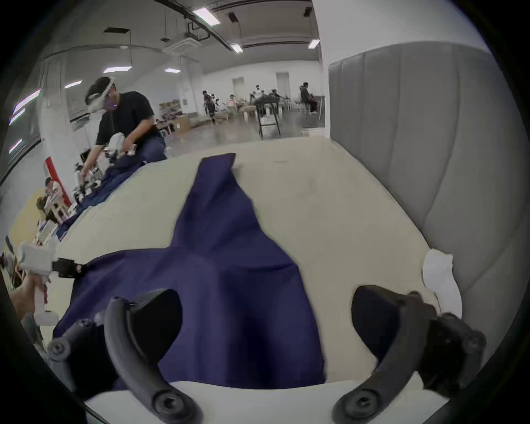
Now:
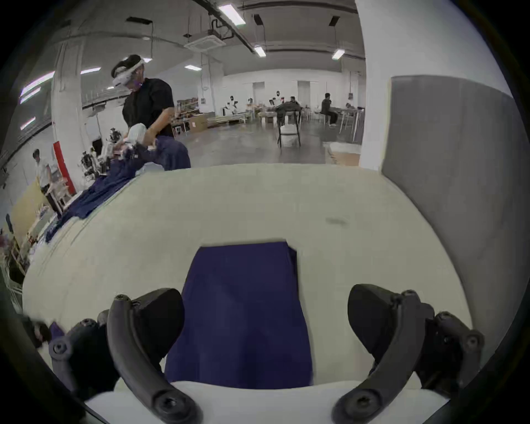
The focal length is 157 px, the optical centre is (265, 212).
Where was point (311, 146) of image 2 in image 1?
[292, 134]
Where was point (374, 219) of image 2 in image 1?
[303, 157]
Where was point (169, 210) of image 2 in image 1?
[177, 172]
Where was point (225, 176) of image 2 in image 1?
[211, 152]
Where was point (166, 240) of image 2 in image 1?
[178, 182]
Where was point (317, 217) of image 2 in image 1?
[265, 159]
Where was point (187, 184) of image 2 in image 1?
[186, 160]
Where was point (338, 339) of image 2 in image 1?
[266, 196]
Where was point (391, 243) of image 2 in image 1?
[310, 165]
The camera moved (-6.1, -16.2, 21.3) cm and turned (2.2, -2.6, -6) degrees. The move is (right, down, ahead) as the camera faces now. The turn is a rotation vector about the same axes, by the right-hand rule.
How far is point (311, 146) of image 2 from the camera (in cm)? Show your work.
Same point in image 1: (292, 134)
Lens distortion: too large to triangulate
Depth ≈ 257.7 cm
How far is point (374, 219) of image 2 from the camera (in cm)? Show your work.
Same point in image 1: (303, 157)
Lens distortion: too large to triangulate
Depth ≈ 27.7 cm
